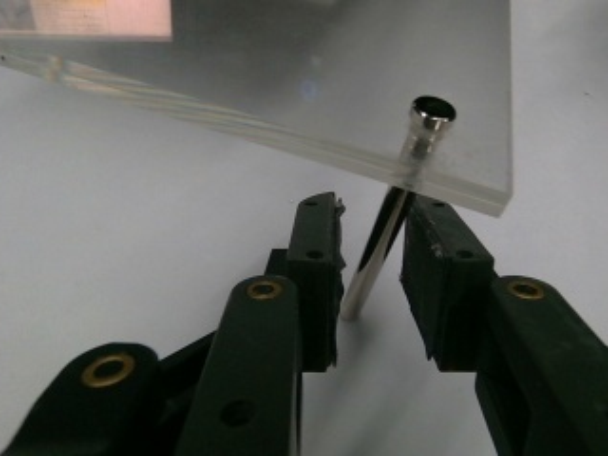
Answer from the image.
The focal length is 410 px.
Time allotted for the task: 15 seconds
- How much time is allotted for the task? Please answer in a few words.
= 15 seconds
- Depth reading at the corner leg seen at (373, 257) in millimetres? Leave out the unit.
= 90
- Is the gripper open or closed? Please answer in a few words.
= The gripper is open.
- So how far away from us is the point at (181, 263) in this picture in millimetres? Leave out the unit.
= 131
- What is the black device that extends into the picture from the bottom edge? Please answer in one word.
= Gripper
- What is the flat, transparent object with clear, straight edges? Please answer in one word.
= Sheet
